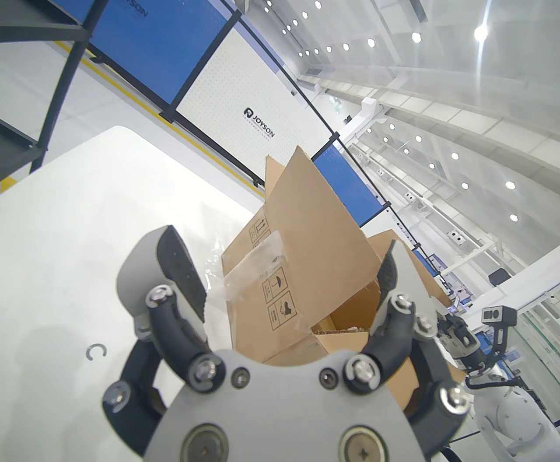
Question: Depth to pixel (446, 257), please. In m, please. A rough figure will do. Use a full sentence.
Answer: Pixel (446, 257) lies at roughly 6.7 m from the camera.

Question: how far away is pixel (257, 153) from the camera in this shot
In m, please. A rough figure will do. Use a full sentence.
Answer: In camera coordinates, pixel (257, 153) has a depth of 2.4 m.

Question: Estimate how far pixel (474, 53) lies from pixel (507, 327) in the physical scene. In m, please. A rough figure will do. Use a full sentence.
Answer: Between pixel (507, 327) and pixel (474, 53), the distance is 6.9 m.

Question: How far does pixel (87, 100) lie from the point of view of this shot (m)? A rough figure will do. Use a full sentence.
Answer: Pixel (87, 100) has a depth from the camera of 1.3 m.

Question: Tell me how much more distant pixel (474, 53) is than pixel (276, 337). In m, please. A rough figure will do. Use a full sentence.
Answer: The range offset of pixel (474, 53) beyond pixel (276, 337) is 3.9 m.

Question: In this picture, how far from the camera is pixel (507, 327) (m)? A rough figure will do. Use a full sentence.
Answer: Along the camera's viewing axis, pixel (507, 327) is 0.4 m out.

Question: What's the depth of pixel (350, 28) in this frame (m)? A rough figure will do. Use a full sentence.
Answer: In camera coordinates, pixel (350, 28) has a depth of 6.7 m.

